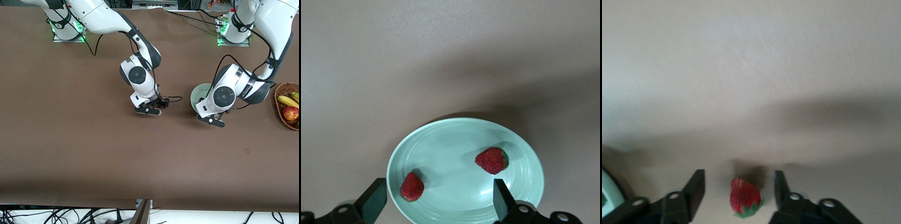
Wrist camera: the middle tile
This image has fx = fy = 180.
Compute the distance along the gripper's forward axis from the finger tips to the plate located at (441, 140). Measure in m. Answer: Approximately 0.068 m
